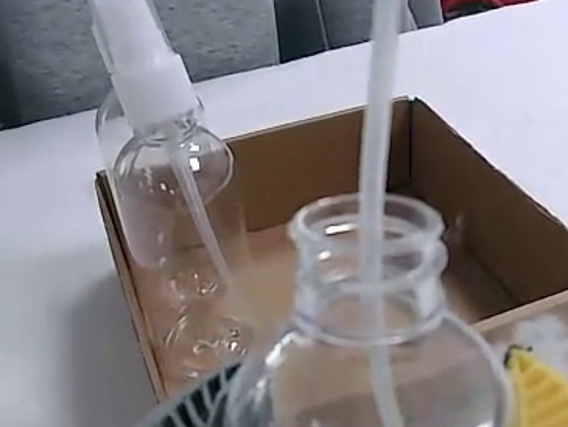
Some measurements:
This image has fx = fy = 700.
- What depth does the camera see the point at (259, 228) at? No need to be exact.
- That's 14 in.
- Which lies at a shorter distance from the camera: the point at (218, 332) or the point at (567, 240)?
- Should be the point at (567, 240).
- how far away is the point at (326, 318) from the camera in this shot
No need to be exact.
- 5 in or so.
